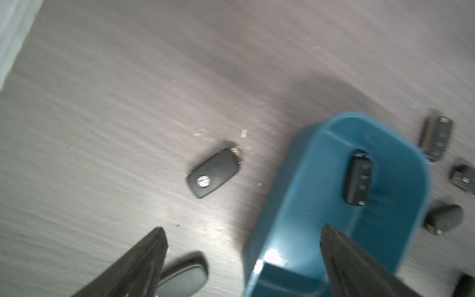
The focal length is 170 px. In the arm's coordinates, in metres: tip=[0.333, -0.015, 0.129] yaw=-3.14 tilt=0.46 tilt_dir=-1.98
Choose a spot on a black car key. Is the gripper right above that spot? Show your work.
Black car key: pixel (211, 173)
Spot straight below the gripper: (223, 183)
Error right in the image: about -0.014 m
Error up in the image: about 0.012 m
Image right, in the arm's axes = (cos(yaw), sin(yaw)) = (cos(-3.14), sin(-3.14)) = (-1.000, -0.002)
Image up, in the arm's axes = (-sin(yaw), cos(yaw)) = (0.002, -1.000)
Move = error right * image right + error up * image up = -0.014 * (-1.000, -0.002) + 0.012 * (0.002, -1.000) = (0.014, -0.012) m
Goal = tip + move = (0.333, -0.015) + (0.014, -0.012) = (0.347, -0.027) m
Distance to move = sqrt(0.014^2 + (-0.012)^2) = 0.018 m
Lined up (within 0.02 m)? 0.018 < 0.02, so yes
